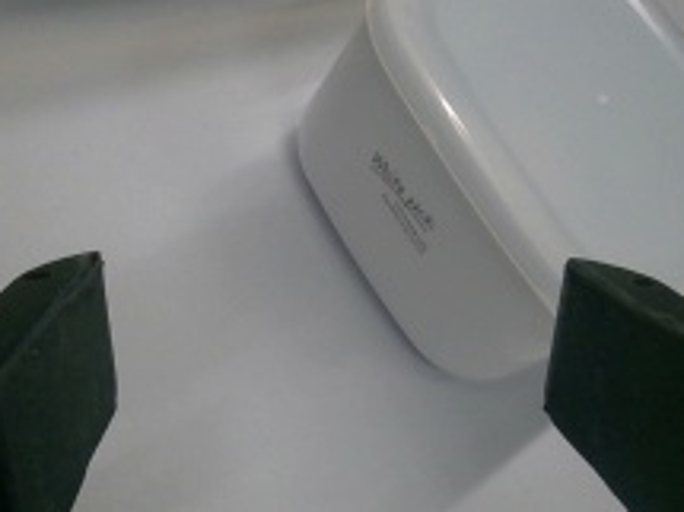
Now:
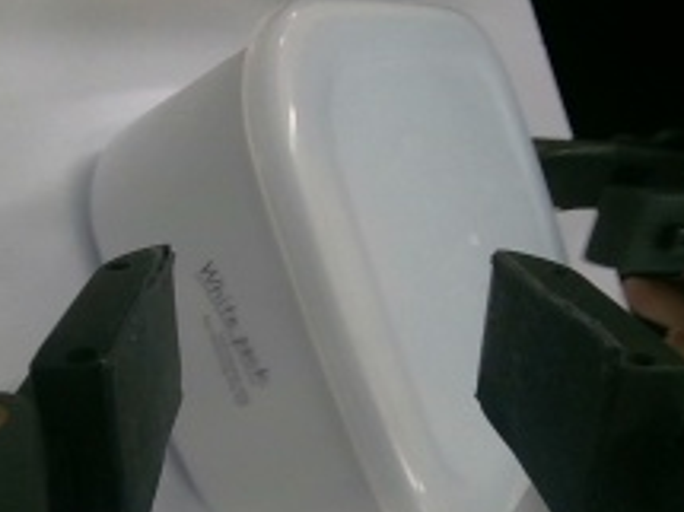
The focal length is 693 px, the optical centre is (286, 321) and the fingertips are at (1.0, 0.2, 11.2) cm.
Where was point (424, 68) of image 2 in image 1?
out of view
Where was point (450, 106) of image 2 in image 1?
[564, 11]
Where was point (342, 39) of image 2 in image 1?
out of view
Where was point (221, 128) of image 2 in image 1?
[366, 66]
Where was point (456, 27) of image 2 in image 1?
out of view
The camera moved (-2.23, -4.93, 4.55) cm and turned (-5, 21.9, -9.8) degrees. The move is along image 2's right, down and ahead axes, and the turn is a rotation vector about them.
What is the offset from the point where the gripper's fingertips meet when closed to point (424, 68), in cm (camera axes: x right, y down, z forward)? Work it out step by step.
Match in image 1: out of view, so can't triangulate
Depth by eye ~ 15.6 cm
Right of the camera = (x - centre x) * depth / focal length = (424 - 286) * 15.6 / 693 = 3.1 cm
Down from the camera = (y - centre y) * depth / focal length = (68 - 321) * 15.6 / 693 = -5.7 cm
From the fingertips = (right, down, depth) - fingertips = (3.1, -5.7, 15.6) - (1.0, 0.2, 11.2) = (2.1, -5.9, 4.4) cm
Is that point where the fingertips would close? no
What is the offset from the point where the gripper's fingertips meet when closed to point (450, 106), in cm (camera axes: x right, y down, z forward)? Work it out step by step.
Match in image 1: (564, 11)
Lens distortion: small
Corrected for the turn = (564, 11) rotated by (5, -21.9, 9.8) degrees = (342, -6)
Disparity in y = -6 - 106 = -112 px
Pixels from centre = -6 - 321 = -327 px
Depth = (focal length * move down - pixels from centre * move ahead) / disparity = (693 * (-4.93) - (-327) * 4.55) / (-112) = (-3416.49 - (-1487.85)) / (-112) = -1928.64 / (-112) = 17.2 cm
Right of the camera = (x - centre x) * depth / focal length = (450 - 286) * 17.2 / 693 = 4.1 cm
Down from the camera = (y - centre y) * depth / focal length = (106 - 321) * 17.2 / 693 = -5.3 cm
From the fingertips = (right, down, depth) - fingertips = (4.1, -5.3, 17.2) - (1.0, 0.2, 11.2) = (3.1, -5.5, 6.0) cm
Is that point where the fingertips would close? no
